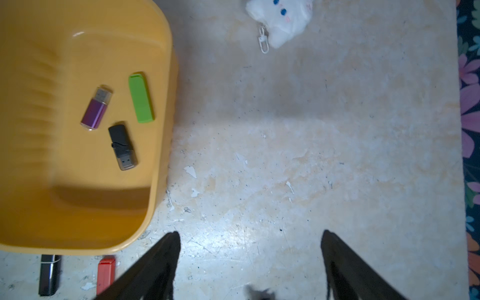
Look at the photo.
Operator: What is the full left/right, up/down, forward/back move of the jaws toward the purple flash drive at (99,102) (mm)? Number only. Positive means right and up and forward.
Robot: [-186, 40, 152]
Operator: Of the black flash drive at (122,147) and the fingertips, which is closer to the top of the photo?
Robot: the black flash drive at (122,147)
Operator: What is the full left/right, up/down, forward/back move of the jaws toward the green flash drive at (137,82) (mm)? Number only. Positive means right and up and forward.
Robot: [-139, 61, 166]
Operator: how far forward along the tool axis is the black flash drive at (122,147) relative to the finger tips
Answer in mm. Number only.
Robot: 127
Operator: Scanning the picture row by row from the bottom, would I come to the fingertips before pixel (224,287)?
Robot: no
